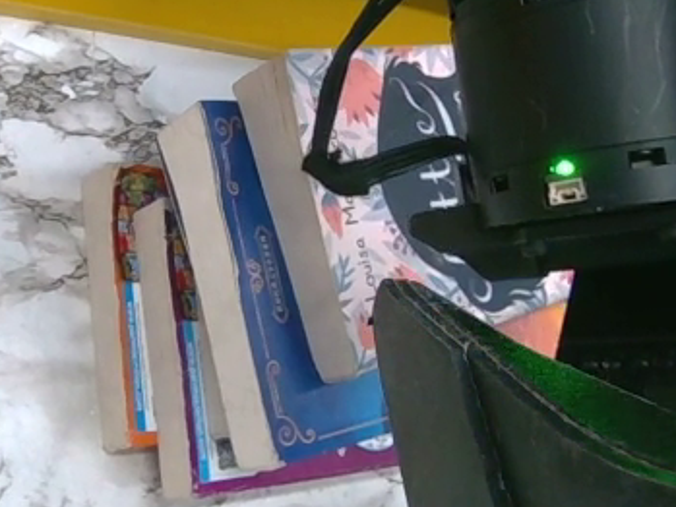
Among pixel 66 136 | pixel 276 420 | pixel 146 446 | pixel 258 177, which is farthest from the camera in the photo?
pixel 66 136

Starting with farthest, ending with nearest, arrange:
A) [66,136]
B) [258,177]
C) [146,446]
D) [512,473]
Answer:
[66,136], [146,446], [258,177], [512,473]

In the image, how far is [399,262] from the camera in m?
0.352

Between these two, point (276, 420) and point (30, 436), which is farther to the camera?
point (30, 436)

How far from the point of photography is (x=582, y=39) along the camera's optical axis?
6.53 inches

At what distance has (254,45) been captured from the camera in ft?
1.615

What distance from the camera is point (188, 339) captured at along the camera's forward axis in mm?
357

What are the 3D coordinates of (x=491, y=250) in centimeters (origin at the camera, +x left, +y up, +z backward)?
(-3.2, 0.1, -19.1)

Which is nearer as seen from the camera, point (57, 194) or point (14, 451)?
point (14, 451)

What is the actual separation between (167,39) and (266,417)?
0.239 m

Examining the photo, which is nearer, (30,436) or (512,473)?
(512,473)

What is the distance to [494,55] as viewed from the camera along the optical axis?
0.580 ft

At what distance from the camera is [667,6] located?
0.164 m

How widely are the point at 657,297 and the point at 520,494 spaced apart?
0.363ft

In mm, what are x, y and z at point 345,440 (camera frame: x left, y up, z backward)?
(-1, -73, -342)

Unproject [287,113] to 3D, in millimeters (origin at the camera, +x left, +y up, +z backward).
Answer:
(21, 55, -328)

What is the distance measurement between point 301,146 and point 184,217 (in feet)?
0.193

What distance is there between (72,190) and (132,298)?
0.067 m

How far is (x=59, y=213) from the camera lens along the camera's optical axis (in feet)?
1.272

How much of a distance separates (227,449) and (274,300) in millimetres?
71

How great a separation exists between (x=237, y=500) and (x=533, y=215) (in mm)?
283

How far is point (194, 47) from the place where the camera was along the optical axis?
472 millimetres

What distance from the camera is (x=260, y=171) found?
1.122 feet
